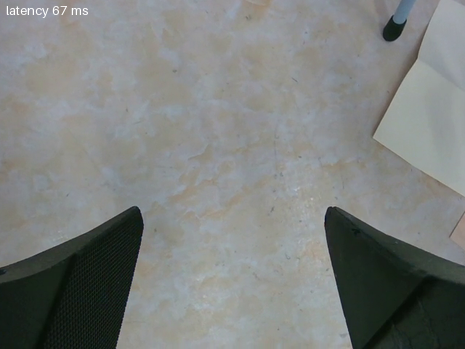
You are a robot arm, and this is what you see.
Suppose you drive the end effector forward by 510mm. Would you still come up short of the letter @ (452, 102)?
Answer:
No
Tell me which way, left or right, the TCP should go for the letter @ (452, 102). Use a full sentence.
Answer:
The letter @ (452, 102) lies to the gripper's right.
